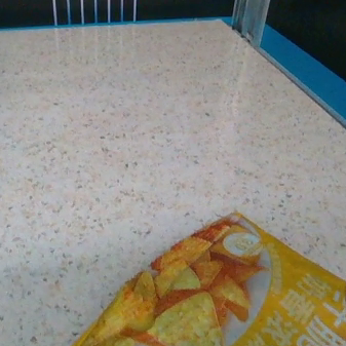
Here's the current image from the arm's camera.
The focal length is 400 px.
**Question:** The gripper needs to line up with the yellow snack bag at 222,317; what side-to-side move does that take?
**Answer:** Estimate: 1.3 inches to the right.

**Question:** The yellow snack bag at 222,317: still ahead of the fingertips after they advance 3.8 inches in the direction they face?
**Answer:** No

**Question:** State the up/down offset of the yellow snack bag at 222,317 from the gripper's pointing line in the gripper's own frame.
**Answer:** Go 3.0 inches down.

